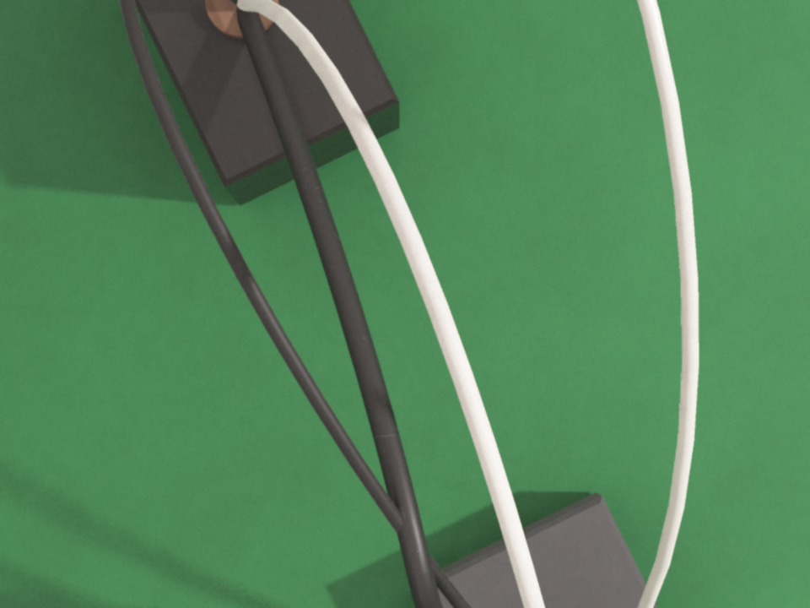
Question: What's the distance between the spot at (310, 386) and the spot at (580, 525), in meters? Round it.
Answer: roughly 0.19 meters

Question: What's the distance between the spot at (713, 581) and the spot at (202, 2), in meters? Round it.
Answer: roughly 0.31 meters

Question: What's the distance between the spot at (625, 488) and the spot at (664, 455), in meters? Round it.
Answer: roughly 0.02 meters

